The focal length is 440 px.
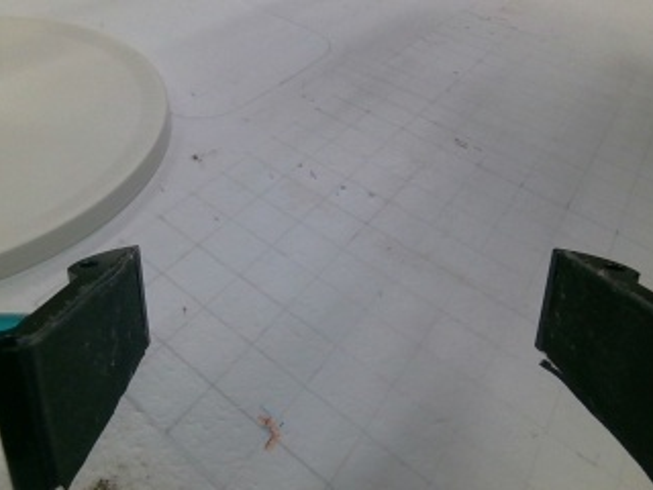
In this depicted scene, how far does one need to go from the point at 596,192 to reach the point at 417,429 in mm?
172

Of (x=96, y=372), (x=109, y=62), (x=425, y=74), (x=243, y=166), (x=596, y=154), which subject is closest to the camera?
(x=96, y=372)

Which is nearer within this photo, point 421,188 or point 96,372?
point 96,372

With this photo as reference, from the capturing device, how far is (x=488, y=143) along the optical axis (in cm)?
25.8

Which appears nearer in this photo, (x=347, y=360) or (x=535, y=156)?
(x=347, y=360)

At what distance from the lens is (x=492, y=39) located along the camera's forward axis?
0.353 metres

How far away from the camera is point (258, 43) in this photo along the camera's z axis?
0.992ft

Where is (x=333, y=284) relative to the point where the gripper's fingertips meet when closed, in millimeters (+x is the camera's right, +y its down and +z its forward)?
(0, 9, 64)

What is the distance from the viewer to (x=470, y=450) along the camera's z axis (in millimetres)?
143

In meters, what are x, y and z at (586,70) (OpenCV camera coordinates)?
(0.192, -0.129, 0.338)

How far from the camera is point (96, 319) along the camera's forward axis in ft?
0.240

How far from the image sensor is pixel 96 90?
0.225m

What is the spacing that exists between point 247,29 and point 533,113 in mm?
203

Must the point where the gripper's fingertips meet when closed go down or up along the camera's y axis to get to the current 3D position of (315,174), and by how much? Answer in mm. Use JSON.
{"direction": "up", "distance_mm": 42}

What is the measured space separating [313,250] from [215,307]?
0.048m

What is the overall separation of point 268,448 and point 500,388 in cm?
8.3

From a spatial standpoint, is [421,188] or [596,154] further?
[596,154]

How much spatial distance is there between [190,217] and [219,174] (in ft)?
0.102

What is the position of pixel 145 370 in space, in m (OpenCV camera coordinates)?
(-0.060, 0.042, 0.144)

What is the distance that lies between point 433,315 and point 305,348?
0.053 metres

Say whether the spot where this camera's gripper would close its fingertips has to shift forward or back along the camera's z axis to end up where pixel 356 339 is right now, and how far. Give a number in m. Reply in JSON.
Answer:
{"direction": "forward", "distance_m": 0.049}

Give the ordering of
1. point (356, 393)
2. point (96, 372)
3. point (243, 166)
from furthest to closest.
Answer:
point (243, 166), point (356, 393), point (96, 372)

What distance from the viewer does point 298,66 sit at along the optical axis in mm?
290

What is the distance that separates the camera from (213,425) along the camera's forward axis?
0.136m

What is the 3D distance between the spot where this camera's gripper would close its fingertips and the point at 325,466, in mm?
63

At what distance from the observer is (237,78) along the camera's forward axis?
27.1 cm

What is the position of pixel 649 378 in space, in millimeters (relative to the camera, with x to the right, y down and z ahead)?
(45, 19, 65)
